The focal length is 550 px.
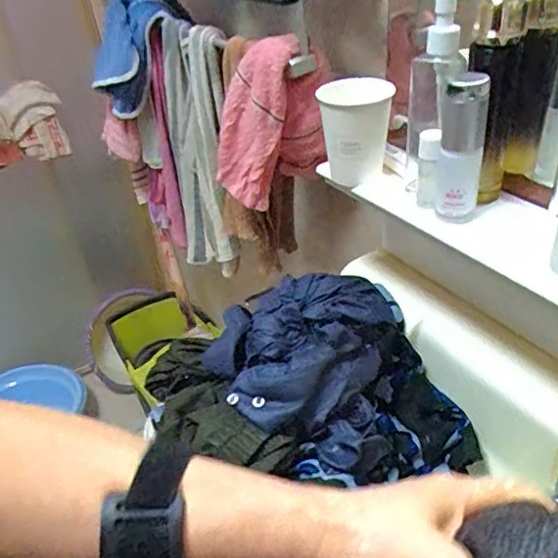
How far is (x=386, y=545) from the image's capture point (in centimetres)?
24.0

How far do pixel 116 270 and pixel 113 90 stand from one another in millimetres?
913

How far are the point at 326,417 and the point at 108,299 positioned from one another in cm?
144.1

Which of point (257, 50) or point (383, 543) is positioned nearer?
point (383, 543)

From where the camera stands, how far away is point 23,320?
1894 millimetres

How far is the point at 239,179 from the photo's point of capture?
0.689 meters

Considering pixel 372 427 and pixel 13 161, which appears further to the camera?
pixel 13 161

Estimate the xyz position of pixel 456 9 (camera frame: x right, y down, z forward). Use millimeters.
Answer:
(150, -227, 463)

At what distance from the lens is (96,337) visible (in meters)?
1.909

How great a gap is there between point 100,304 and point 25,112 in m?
0.673

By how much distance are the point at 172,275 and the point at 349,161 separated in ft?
3.147

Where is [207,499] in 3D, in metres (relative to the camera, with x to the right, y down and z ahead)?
(-0.033, 0.101, 0.251)

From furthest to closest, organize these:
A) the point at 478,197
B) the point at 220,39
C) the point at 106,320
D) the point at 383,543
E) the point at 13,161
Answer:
the point at 106,320 > the point at 13,161 > the point at 220,39 > the point at 478,197 > the point at 383,543

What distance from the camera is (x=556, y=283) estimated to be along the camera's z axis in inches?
20.19

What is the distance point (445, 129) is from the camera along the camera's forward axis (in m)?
0.471

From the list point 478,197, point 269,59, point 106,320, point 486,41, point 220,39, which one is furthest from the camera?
point 106,320

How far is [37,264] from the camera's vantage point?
1.726 meters

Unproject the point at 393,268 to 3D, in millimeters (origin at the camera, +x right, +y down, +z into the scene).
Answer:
(152, -14, 732)

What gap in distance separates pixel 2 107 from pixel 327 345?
125.2cm

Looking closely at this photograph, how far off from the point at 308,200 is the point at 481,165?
1.372 ft

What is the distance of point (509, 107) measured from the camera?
48.8cm

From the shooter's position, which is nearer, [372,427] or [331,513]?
[331,513]

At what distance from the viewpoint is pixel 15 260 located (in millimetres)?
1698
